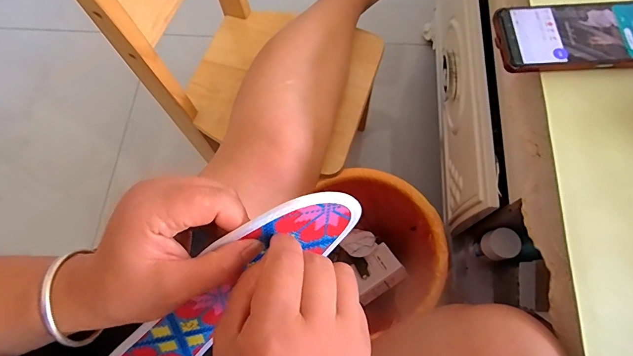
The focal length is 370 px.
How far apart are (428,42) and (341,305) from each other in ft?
3.111

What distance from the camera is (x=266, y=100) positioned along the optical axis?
1.552ft

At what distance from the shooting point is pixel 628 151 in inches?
12.85

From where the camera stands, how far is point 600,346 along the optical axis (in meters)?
0.275

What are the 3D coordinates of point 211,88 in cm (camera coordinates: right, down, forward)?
(-17.5, -15.1, 62.2)

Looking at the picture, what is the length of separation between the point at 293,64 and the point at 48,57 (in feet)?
4.135

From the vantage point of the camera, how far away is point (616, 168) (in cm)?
32.0

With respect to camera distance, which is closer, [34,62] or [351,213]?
[351,213]

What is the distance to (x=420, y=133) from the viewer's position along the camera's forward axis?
1.083 m

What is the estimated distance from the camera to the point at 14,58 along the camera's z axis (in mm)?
1237

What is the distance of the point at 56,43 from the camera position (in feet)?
4.283

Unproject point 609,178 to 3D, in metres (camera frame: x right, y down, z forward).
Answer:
(0.259, 0.001, 0.317)

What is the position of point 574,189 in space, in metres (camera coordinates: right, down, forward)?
(0.226, 0.010, 0.314)

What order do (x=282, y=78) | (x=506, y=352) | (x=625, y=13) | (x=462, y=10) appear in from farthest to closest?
(x=462, y=10)
(x=282, y=78)
(x=625, y=13)
(x=506, y=352)

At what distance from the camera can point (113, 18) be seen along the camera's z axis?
0.399 metres

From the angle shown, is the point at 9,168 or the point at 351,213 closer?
the point at 351,213

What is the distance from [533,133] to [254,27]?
507mm

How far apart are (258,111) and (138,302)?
301 mm

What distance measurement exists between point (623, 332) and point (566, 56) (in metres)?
0.251

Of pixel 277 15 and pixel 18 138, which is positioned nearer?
pixel 277 15

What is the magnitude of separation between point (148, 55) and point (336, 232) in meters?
0.358

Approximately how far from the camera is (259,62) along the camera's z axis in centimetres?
53.4

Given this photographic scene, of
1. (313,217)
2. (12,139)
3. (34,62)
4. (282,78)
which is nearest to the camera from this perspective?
(313,217)
